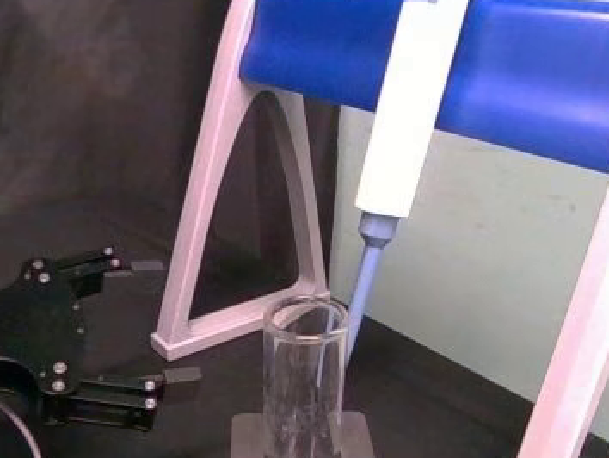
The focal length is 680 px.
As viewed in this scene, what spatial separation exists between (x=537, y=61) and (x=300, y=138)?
231 millimetres

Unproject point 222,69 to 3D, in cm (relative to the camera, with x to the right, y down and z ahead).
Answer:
(-5.6, -10.8, 45.8)

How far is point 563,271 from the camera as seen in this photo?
0.763 m

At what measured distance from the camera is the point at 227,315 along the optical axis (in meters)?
0.546

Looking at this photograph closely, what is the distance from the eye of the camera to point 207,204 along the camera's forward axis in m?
0.480

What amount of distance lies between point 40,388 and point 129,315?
25.6cm

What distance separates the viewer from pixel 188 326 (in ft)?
1.678

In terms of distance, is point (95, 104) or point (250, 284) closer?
point (250, 284)

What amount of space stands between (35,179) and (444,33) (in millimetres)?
563

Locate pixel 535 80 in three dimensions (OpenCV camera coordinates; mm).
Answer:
(103, -67, 311)

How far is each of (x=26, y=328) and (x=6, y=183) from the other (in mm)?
462

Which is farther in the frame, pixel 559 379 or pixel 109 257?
pixel 109 257

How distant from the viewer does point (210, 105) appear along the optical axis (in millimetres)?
467

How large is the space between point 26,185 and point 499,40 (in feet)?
1.898

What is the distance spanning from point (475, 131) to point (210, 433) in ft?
0.817

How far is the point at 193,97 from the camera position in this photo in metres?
0.806

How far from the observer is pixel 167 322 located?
501 millimetres

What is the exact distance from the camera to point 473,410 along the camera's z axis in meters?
0.480

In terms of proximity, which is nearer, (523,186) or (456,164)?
(523,186)

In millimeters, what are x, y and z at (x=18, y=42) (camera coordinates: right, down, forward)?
(-295, -193, 672)

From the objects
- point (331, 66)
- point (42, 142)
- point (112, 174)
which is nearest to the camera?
point (331, 66)

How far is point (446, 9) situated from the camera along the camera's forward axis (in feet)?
1.036

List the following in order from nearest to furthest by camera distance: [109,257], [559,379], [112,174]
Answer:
[559,379] < [109,257] < [112,174]
